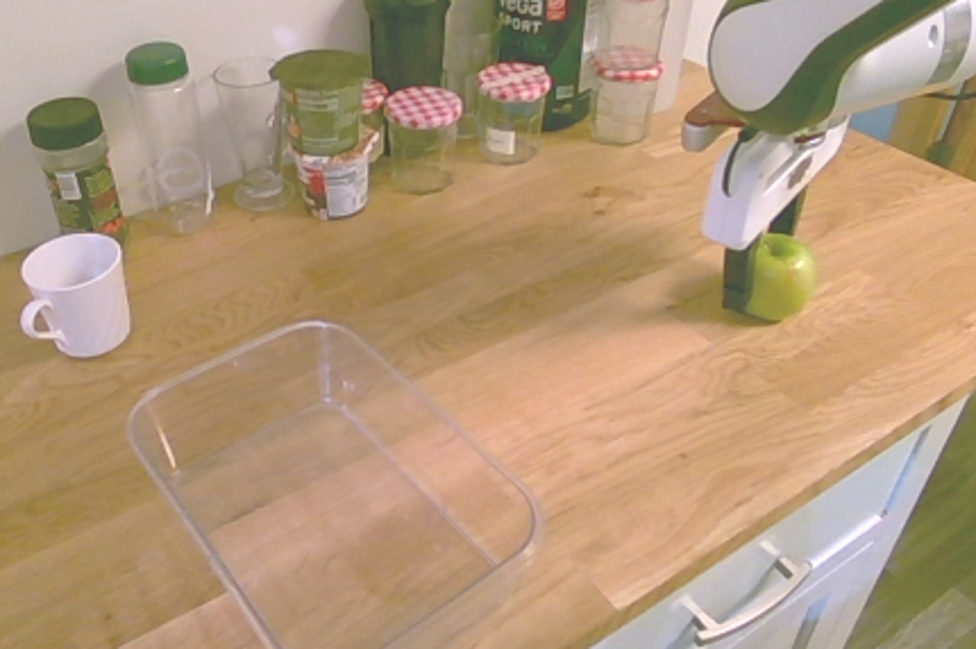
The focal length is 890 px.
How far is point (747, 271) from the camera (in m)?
0.740
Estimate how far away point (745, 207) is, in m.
0.658
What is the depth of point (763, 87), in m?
0.535
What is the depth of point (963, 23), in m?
0.529
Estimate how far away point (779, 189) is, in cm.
69.5
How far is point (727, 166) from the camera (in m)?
0.645
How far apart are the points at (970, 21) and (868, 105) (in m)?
0.071
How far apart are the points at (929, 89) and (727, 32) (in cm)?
13.4
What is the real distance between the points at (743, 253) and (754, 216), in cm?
6.5
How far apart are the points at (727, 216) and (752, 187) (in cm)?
3.0
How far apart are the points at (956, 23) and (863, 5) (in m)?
0.106
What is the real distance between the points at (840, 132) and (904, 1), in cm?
34.2
